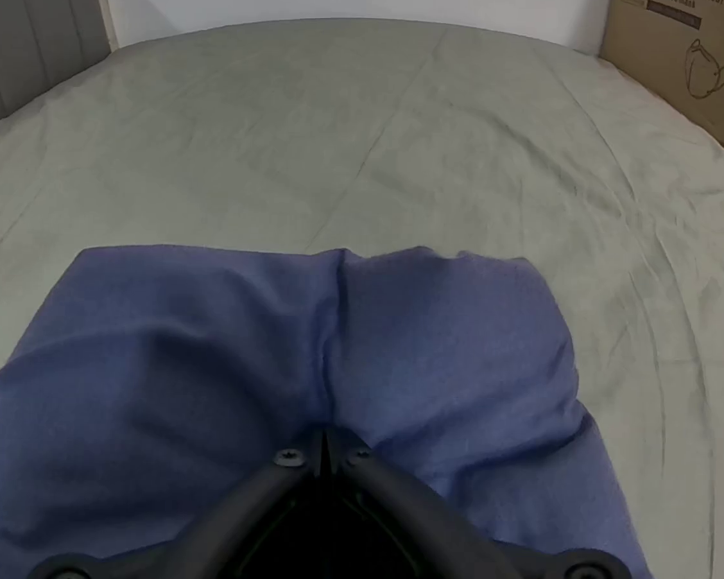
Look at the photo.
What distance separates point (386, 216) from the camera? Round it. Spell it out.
Eight inches.
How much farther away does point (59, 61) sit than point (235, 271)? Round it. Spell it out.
Eighteen inches.
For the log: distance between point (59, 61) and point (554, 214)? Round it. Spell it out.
Forty-four inches.
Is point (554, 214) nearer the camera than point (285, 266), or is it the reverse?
Point (285, 266).
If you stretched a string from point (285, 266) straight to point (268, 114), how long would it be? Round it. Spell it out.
Nine inches.
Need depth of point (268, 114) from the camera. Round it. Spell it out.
Twelve inches.
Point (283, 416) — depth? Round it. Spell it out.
Four inches.
